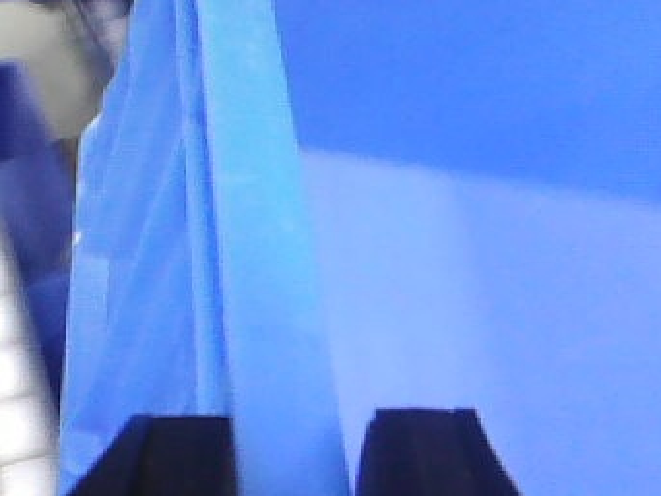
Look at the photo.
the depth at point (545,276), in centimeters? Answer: Roughly 38.9 cm.
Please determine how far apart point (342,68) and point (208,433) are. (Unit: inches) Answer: Roughly 9.7 in.
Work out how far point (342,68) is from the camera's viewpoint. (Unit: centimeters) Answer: Roughly 33.9 cm.
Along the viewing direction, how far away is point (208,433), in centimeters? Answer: Roughly 10.8 cm.
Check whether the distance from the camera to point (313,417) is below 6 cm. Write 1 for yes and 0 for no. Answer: 0
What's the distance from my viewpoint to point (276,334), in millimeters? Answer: Roughly 116 mm.
